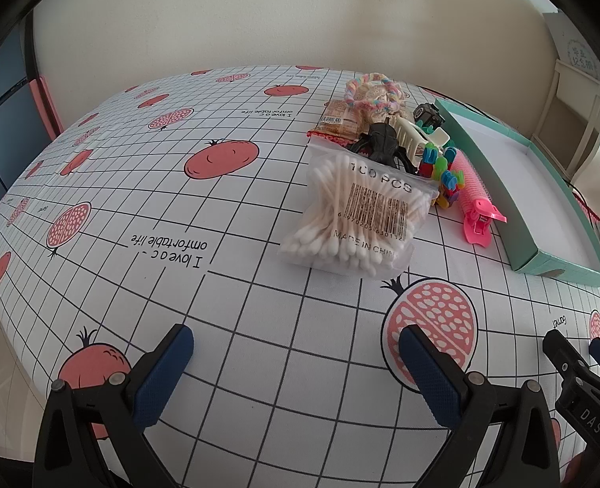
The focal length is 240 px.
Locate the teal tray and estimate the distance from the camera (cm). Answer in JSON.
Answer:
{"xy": [490, 171], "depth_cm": 16.9}

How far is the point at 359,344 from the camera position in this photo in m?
0.110

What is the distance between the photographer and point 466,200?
0.153 metres

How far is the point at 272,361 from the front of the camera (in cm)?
10.4

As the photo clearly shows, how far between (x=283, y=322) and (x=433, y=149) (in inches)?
6.08

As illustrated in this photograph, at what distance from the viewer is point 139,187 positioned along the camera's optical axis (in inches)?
7.32

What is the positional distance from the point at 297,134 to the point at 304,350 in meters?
0.204

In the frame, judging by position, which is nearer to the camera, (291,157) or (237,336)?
(237,336)

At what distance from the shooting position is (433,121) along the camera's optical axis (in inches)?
8.78

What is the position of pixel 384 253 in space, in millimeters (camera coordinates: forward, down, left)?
(108, 4, -39)

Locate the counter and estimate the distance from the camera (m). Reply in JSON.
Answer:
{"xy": [137, 191], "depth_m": 0.183}

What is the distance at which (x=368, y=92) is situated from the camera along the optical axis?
0.238 meters

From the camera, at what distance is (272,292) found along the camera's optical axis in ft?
0.415

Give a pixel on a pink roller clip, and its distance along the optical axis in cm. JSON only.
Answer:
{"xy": [476, 201], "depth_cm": 14.0}

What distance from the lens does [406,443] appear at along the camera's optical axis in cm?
7.7

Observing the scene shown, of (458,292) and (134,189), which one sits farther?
(134,189)

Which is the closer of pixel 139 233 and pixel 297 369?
pixel 297 369

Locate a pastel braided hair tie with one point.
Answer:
(375,90)

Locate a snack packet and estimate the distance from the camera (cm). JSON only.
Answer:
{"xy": [337, 122], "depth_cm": 19.8}

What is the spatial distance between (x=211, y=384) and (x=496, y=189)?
255 mm

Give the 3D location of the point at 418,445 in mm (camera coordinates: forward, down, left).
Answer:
(75, 94, -58)

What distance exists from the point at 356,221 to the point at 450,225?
0.099m
